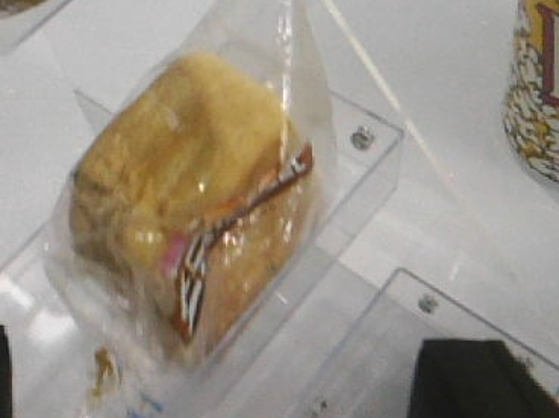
**what is distance of pixel (268, 359) to the camera
a: 348mm
b: 173mm**
a

**For this image, determine the depth of pixel (281, 129).
a: 142mm
b: 200mm**
b

**How far back from the lens is pixel (129, 261)?
a: 121mm
b: 307mm
c: 193mm
d: 76mm**
c

**Find which of pixel (149, 97) and pixel (549, 409) lies farther from the camera.
a: pixel (149, 97)
b: pixel (549, 409)**
a

**So how far away from us is pixel (105, 147) in this picture?
a: 95mm
b: 428mm
c: 202mm
d: 908mm**
c

**Depth to pixel (246, 391), please.
a: 236mm
b: 341mm
c: 492mm
d: 164mm**
b

